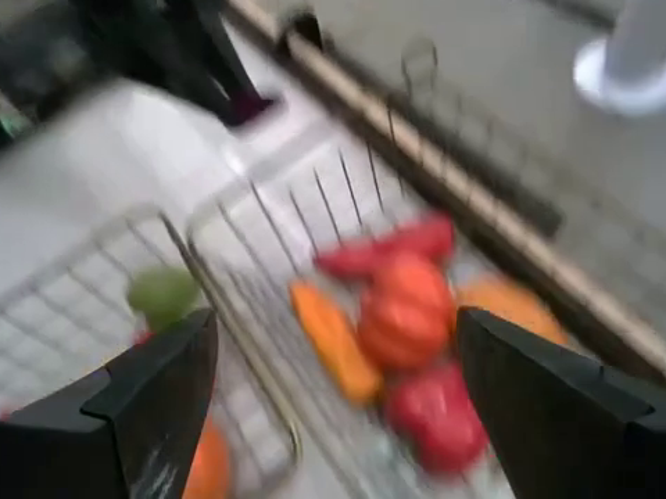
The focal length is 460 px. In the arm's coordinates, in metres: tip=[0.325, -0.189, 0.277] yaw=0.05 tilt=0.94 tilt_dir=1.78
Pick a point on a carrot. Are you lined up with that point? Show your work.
Carrot: pixel (328, 330)
Where the gripper would land if lowered straight down: (388, 470)
Error right in the image ≈ -0.037 m
Error up in the image ≈ 0.101 m
Image right, in the arm's axes = (cos(yaw), sin(yaw)) = (cos(0.05), sin(0.05)) = (0.999, 0.050)
Image up, in the arm's axes = (-sin(yaw), cos(yaw)) = (-0.050, 0.999)
Move = error right × image right + error up × image up = -0.037 × (0.999, 0.050) + 0.101 × (-0.050, 0.999) = (-0.042, 0.099) m
New position = tip + move = (0.325, -0.189) + (-0.042, 0.099) = (0.283, -0.090) m
Distance to move = √((-0.042)² + 0.099²) = 0.108 m
Lined up (within 0.02 m)? 0.108 ≥ 0.02, so no
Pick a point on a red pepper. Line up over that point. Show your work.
Red pepper: pixel (430, 410)
Where the gripper would land if lowered straight down: (388, 470)
Error right in the image ≈ 0.032 m
Error up in the image ≈ 0.028 m
Image right, in the arm's axes = (cos(yaw), sin(yaw)) = (cos(0.05), sin(0.05)) = (0.999, 0.050)
Image up, in the arm's axes = (-sin(yaw), cos(yaw)) = (-0.050, 0.999)
Move = error right × image right + error up × image up = 0.032 × (0.999, 0.050) + 0.028 × (-0.050, 0.999) = (0.031, 0.030) m
New position = tip + move = (0.325, -0.189) + (0.031, 0.030) = (0.356, -0.159) m
Distance to move = √(0.031² + 0.030²) = 0.043 m
Lined up before moving (within 0.02 m)? 0.043 ≥ 0.02, so no
